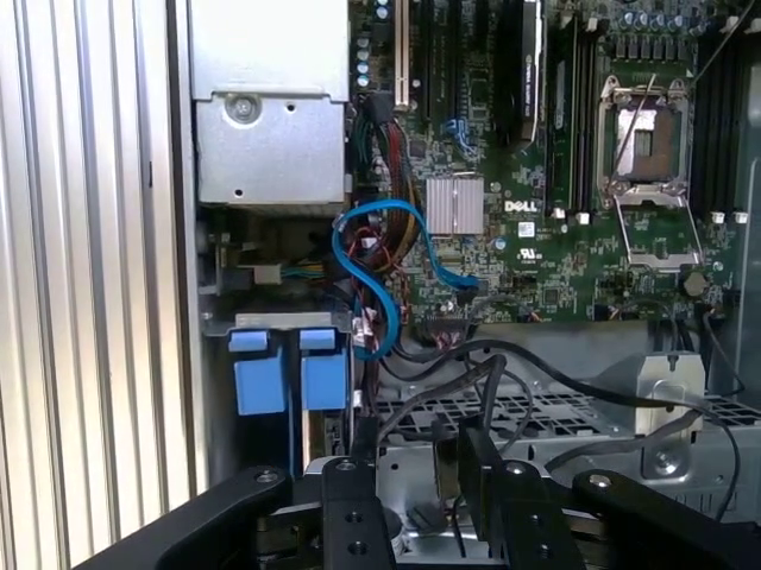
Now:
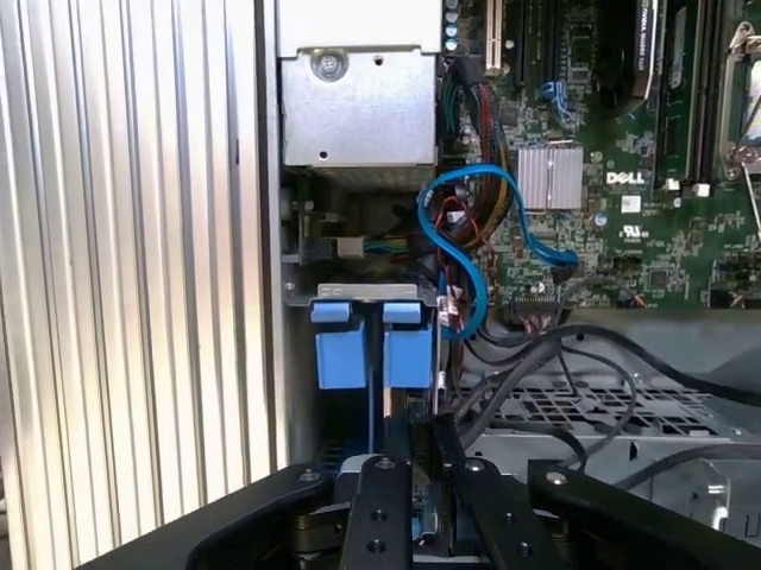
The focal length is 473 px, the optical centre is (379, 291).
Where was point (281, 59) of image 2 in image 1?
[196, 101]
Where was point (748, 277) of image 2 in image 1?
[623, 293]
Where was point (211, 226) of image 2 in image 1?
[123, 250]
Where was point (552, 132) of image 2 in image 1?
[456, 164]
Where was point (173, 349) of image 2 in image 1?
[82, 378]
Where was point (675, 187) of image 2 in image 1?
[562, 215]
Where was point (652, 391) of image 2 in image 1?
[549, 396]
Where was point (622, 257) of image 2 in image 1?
[520, 277]
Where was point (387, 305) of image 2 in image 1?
[303, 333]
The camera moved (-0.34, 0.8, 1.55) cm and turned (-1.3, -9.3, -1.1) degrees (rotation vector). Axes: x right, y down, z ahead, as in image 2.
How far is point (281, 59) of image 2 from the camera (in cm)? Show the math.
In image 1: (196, 101)
Lens distortion: small
Corrected for the turn = (196, 101) rotated by (1.3, 9.3, 1.1) degrees = (282, 95)
Parallax in y = 95 - 59 = 36 px
Pixels from centre = 95 - 291 = -196 px
Depth = (focal length · move down - pixels from centre · move ahead) / parallax = (473 · 0.8 - (-196) · 1.55) / 36 = (378.4 - (-303.8)) / 36 = 682.2 / 36 = 19.0 cm
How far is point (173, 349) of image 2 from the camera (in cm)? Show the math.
In image 1: (82, 378)
Lens distortion: small
Corrected for the turn = (82, 378) rotated by (1.3, 9.3, 1.1) degrees = (179, 356)
Parallax in y = 356 - 349 = 7 px, too small to triangulate
Estimated depth ≈ 37.6 cm
